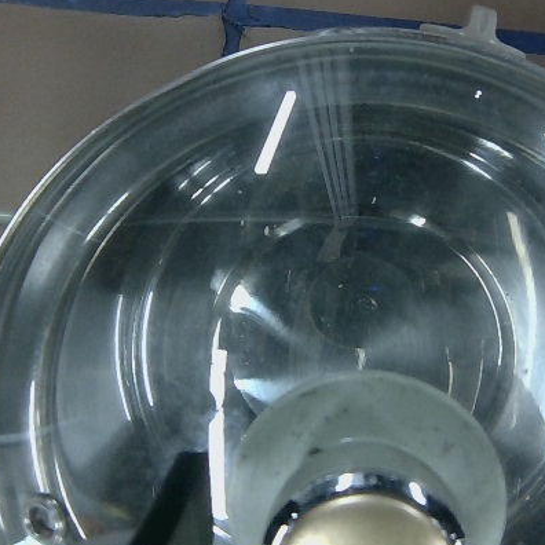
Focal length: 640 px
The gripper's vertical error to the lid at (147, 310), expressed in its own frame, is 24 mm up.
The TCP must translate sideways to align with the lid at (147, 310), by 80 mm left.
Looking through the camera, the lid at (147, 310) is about 226 mm away.
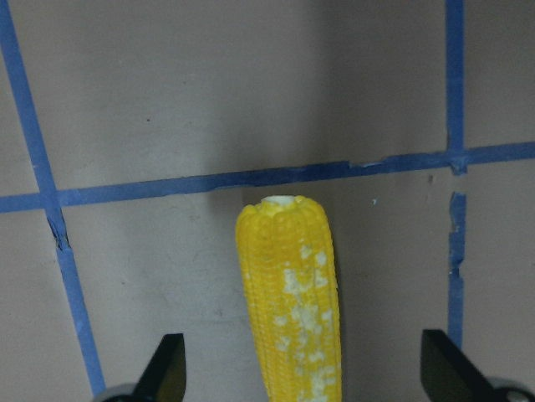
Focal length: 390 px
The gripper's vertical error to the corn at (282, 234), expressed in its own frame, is 39 mm up.
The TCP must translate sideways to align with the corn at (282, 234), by 6 mm left.
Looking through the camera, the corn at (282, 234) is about 189 mm away.
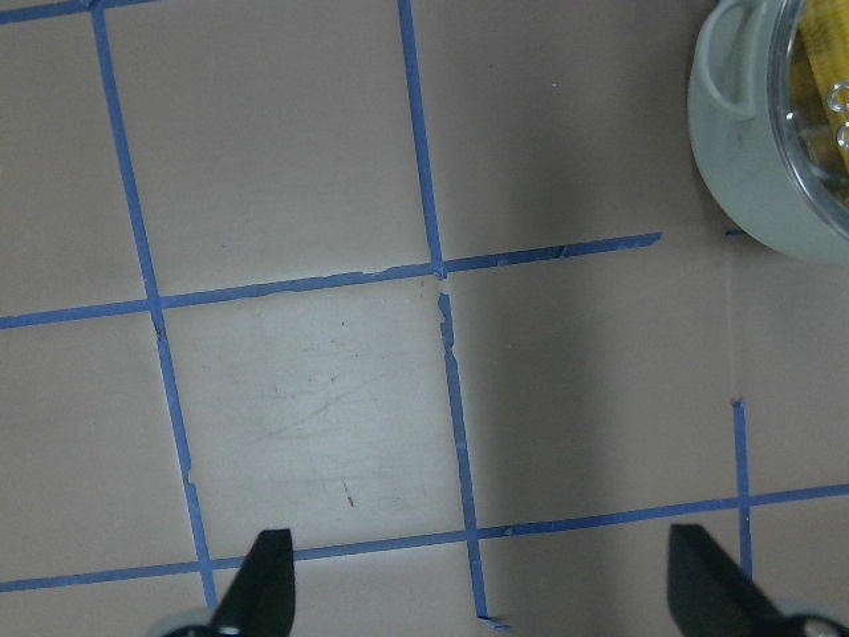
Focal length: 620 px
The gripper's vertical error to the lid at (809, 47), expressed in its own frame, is 212 mm up.
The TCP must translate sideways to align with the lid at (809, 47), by 242 mm right.
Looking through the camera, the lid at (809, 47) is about 411 mm away.
